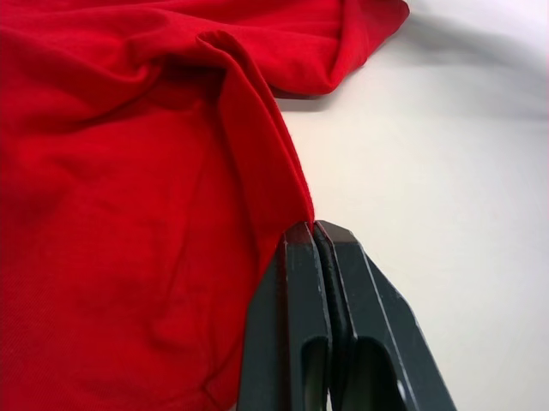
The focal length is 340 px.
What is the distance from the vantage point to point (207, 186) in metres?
0.133

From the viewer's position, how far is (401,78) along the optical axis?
21.7cm

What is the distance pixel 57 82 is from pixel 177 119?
4.7 cm

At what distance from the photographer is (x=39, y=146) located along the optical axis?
0.124 meters

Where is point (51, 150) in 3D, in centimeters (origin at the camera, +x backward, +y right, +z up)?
(-12.6, -8.4, 2.0)

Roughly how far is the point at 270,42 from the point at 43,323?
15.4 centimetres

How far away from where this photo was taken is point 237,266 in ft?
0.374

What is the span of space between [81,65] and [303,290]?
125 mm

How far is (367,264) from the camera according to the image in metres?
0.070

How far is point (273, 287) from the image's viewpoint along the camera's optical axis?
67mm

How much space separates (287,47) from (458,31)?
192mm

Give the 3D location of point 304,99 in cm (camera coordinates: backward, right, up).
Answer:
(-18.3, 1.7, 5.7)

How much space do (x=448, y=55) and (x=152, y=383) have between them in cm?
27.9

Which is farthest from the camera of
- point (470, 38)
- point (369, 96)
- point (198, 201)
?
point (470, 38)

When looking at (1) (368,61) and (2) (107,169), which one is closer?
(2) (107,169)

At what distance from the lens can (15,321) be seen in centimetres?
9.4

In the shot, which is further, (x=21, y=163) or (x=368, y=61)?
(x=368, y=61)

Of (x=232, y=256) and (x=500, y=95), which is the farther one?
(x=500, y=95)

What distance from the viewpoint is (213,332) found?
10.2cm

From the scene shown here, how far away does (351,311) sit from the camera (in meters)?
0.060

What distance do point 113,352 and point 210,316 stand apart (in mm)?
29

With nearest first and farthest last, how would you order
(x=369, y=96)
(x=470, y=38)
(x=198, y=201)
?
(x=198, y=201) < (x=369, y=96) < (x=470, y=38)

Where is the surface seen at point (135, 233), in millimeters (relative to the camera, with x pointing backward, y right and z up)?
(-118, -48, -10)
